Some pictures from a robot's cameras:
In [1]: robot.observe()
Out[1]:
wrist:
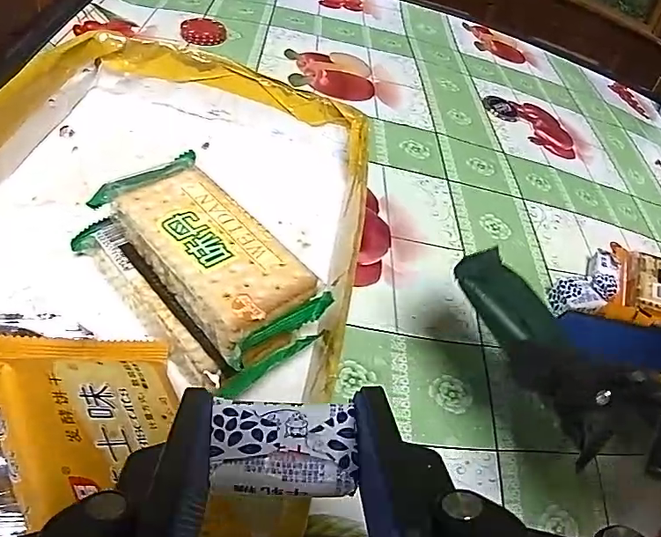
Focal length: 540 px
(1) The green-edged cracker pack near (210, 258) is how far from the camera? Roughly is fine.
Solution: ~208 millimetres.
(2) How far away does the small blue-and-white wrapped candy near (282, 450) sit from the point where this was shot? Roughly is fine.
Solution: ~117 millimetres.
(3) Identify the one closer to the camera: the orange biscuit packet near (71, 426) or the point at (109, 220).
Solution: The orange biscuit packet near (71, 426).
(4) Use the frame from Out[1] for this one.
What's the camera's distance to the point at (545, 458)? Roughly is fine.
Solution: ~233 millimetres.
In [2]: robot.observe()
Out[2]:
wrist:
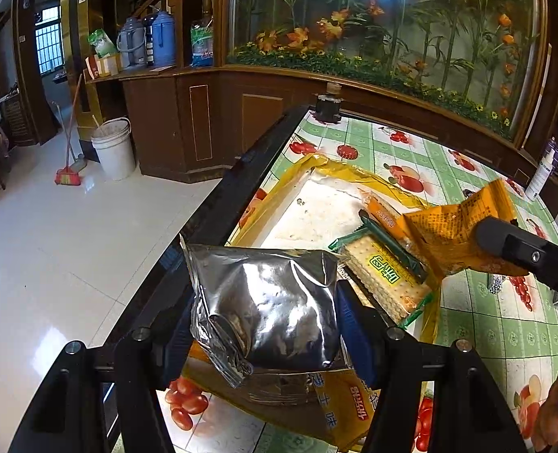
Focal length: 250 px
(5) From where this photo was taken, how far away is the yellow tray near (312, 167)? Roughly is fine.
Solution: ~330 millimetres.
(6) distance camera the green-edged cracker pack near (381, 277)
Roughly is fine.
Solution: ~199 millimetres.
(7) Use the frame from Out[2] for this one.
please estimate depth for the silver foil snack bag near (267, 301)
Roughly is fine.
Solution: ~100 millimetres.
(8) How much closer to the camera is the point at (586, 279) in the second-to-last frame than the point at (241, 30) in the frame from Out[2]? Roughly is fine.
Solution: 711 millimetres.
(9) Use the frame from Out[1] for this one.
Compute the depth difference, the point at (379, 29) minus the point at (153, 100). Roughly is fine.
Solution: ~212 millimetres.
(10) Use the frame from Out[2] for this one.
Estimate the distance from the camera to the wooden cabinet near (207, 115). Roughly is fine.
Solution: ~1312 millimetres.
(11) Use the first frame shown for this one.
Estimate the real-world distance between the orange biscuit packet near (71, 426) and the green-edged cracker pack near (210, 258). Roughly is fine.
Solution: ~87 millimetres.
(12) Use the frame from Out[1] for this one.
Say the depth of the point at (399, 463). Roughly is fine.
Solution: ~97 millimetres.
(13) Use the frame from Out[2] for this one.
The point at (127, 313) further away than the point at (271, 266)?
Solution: Yes.
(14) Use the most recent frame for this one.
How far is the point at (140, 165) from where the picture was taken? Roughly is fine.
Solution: ~1553 millimetres.
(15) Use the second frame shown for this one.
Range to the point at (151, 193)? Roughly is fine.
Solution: ~1471 millimetres.
